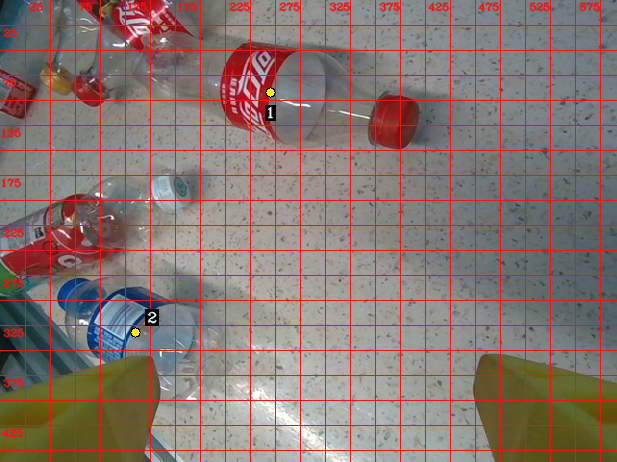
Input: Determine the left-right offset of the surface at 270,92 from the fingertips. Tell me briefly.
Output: To be in line with the surface at 270,92, the fingertips should slide 0.027m left.
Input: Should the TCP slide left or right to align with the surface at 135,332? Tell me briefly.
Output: To center on the surface at 135,332, the arm must translate left.
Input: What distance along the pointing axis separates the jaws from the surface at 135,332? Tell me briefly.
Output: The surface at 135,332 lies ahead of the gripper tips, along the gripper axis, by 0.116m.
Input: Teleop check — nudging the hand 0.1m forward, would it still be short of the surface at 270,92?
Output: Yes
